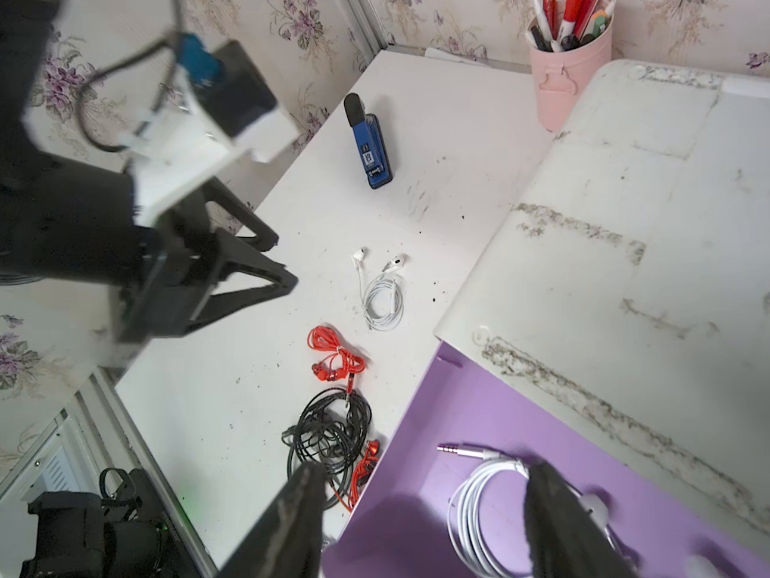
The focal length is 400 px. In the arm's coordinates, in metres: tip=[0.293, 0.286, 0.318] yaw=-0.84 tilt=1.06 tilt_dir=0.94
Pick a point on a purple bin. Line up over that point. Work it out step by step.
Purple bin: pixel (390, 568)
Spot straight below the gripper: (521, 510)
Error right in the image ≈ -0.074 m
Error up in the image ≈ -0.026 m
Image right, in the arm's axes = (cos(yaw), sin(yaw)) = (cos(-0.84), sin(-0.84)) = (0.667, -0.745)
Image up, in the arm's axes = (-sin(yaw), cos(yaw)) = (0.745, 0.667)
Move = error right × image right + error up × image up = -0.074 × (0.667, -0.745) + (-0.026) × (0.745, 0.667) = (-0.069, 0.038) m
New position = tip + move = (0.293, 0.286) + (-0.069, 0.038) = (0.224, 0.324) m
Distance to move = √((-0.069)² + 0.038²) = 0.079 m
Lined up before the move (within 0.02 m)? 0.079 ≥ 0.02, so no
